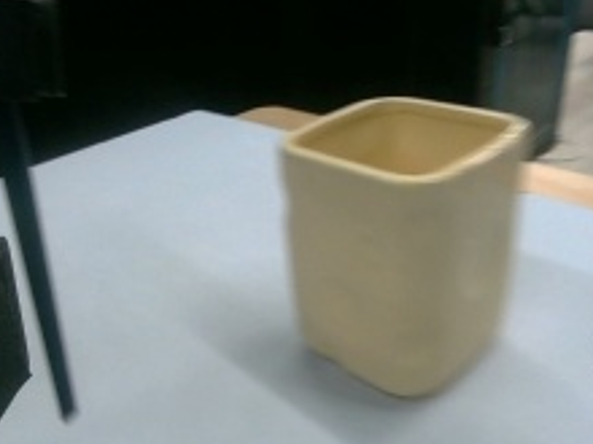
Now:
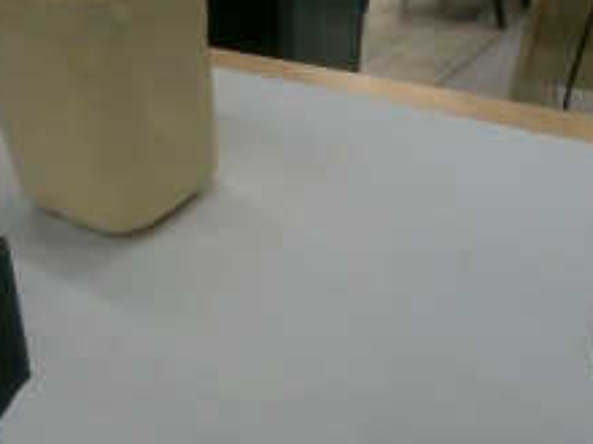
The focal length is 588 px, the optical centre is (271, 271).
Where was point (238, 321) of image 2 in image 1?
out of view
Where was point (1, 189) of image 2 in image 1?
[268, 318]
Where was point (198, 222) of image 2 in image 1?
[482, 384]
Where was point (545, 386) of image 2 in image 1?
out of view
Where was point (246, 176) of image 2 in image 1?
[526, 325]
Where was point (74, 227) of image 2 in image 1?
[349, 375]
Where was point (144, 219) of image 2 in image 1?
[431, 382]
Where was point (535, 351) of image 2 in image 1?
out of view
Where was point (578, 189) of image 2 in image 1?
out of view
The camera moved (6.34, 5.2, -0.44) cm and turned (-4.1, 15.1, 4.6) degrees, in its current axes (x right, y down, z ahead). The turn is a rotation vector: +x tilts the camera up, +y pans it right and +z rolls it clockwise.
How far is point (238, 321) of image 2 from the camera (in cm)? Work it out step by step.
Same point in image 1: out of view, so can't triangulate
Depth by eye: about 23.4 cm
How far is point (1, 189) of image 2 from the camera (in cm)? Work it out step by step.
Same point in image 1: (268, 318)
Lens distortion: small
Without the rotation = (268, 318) rotated by (4.1, -15.1, -4.6) degrees = (112, 283)
Disparity in x = 112 - 1 = 111 px
Pixels from centre = 112 - 271 = -159 px
Depth = (focal length * move right - pixels from centre * move ahead) / disparity = (588 * 6.34 - (-159) * (-0.44)) / 111 = (3727.92 - 69.96) / 111 = 3657.96 / 111 = 33.0 cm
